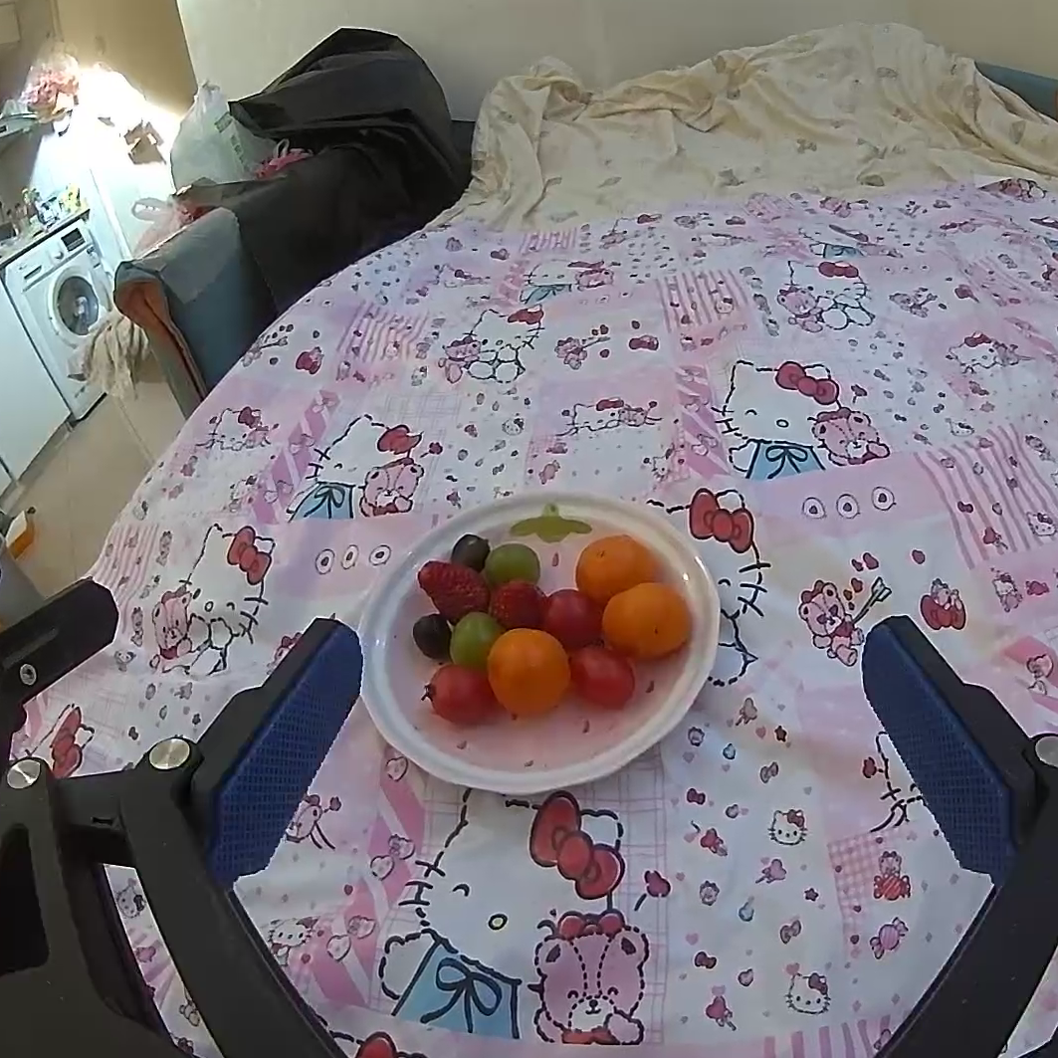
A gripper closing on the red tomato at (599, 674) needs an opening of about thirty-one millimetres.
